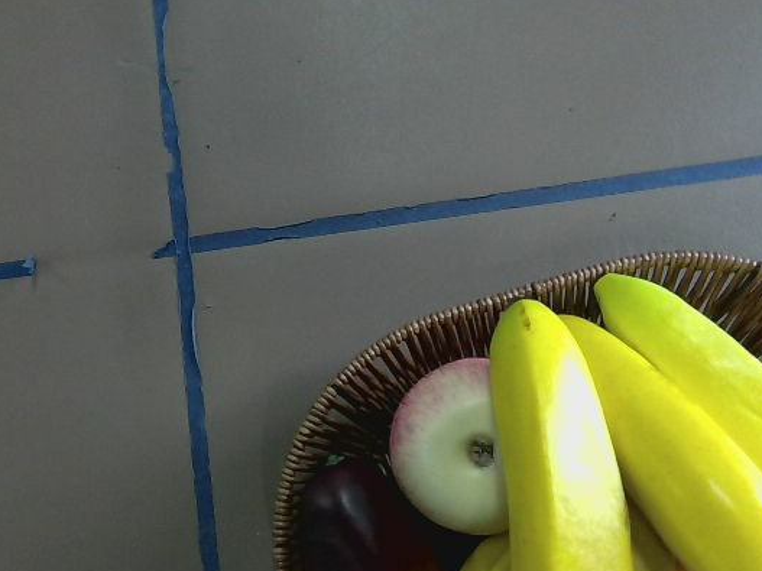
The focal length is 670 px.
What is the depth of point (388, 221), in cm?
38.0
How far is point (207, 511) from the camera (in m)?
0.37
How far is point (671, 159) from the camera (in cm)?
36.9
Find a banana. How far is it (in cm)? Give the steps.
Location: (707, 497)
Opposite edges: (646, 516), (744, 451)
Apparent size = sqrt((744 - 646)**2 + (516 - 451)**2) = 118 px
Physical size ~ 4.1 cm
Depth = focal length * physical size / apparent size = 670 * 4.1 / 118 = 23.3 cm
